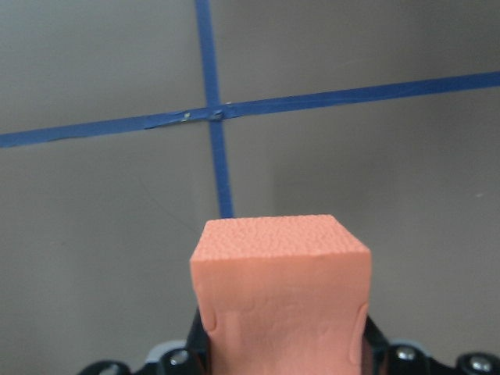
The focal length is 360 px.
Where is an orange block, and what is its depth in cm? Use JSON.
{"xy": [282, 283], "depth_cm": 12.2}
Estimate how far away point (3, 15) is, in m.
0.25
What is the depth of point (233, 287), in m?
0.12
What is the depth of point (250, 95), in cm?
24.5
